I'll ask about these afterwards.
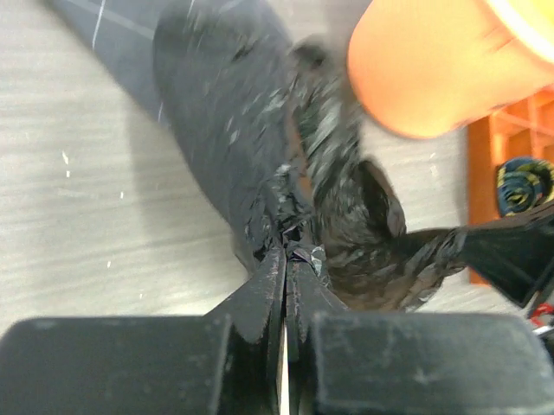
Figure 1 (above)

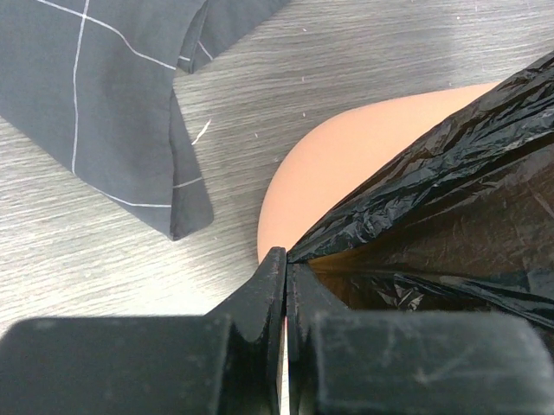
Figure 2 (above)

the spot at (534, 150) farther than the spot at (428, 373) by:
3.3 inches.
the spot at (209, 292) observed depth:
11.8 inches.
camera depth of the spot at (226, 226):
11.6 inches.
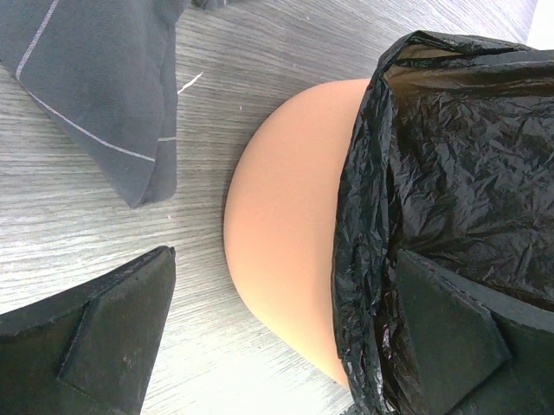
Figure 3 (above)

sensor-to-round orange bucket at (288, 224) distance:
7.6 inches.
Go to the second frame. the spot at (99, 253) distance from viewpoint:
10.5 inches.
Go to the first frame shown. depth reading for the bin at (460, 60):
14.4 inches.
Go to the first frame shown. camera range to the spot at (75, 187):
15.4 inches.
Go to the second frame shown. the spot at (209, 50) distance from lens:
10.3 inches.
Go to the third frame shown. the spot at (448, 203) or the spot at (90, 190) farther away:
The spot at (90, 190).
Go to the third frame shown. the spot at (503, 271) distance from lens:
4.6 inches.
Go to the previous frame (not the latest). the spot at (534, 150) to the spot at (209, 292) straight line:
9.7 inches.
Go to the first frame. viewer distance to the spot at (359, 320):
1.3 inches.
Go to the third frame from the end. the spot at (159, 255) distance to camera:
15.9 inches.
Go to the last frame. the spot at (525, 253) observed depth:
4.5 inches.
